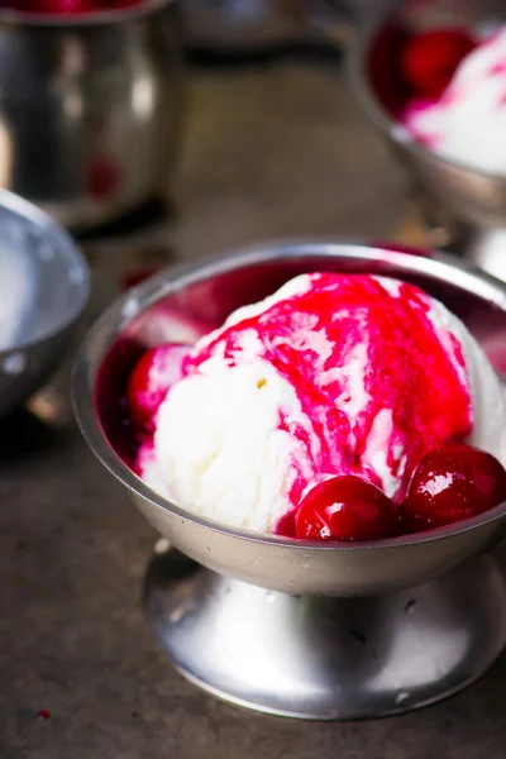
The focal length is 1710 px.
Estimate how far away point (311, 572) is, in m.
0.364
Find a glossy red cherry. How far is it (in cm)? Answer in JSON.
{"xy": [347, 511], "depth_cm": 36.2}
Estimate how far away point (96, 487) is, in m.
0.464
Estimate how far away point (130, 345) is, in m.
0.431
